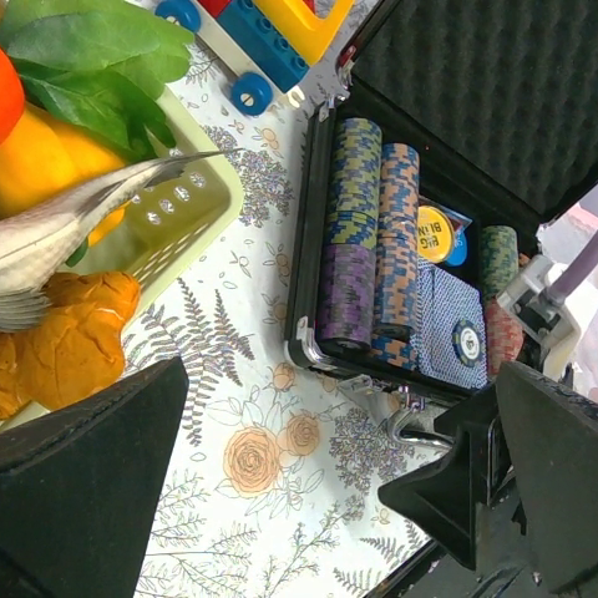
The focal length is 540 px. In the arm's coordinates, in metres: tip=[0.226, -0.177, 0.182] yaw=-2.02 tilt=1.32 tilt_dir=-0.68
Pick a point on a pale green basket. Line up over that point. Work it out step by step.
Pale green basket: pixel (182, 211)
Where the gripper would land: (112, 431)
Error right in the image ≈ 0.001 m
Error up in the image ≈ 0.106 m
Image right, in the arm's axes = (cos(yaw), sin(yaw)) = (cos(-2.02), sin(-2.02)) = (-0.434, -0.901)
Image up, in the arm's axes = (-sin(yaw), cos(yaw)) = (0.901, -0.434)
Move = error right × image right + error up × image up = 0.001 × (-0.434, -0.901) + 0.106 × (0.901, -0.434) = (0.095, -0.047) m
Goal = tip + move = (0.226, -0.177) + (0.095, -0.047) = (0.321, -0.224) m
Distance to move = √(0.095² + (-0.047)²) = 0.106 m
Lined up already (within 0.02 m)? 0.106 ≥ 0.02, so no
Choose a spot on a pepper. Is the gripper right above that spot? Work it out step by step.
Pepper: pixel (46, 158)
Where the gripper would land: (112, 431)
Error right in the image ≈ -0.068 m
Error up in the image ≈ 0.090 m
Image right, in the arm's axes = (cos(yaw), sin(yaw)) = (cos(-2.02), sin(-2.02)) = (-0.434, -0.901)
Image up, in the arm's axes = (-sin(yaw), cos(yaw)) = (0.901, -0.434)
Move = error right × image right + error up × image up = -0.068 × (-0.434, -0.901) + 0.090 × (0.901, -0.434) = (0.111, 0.022) m
Goal = tip + move = (0.226, -0.177) + (0.111, 0.022) = (0.337, -0.155) m
Distance to move = √(0.111² + 0.022²) = 0.113 m
Lined up (within 0.02 m)? 0.113 ≥ 0.02, so no
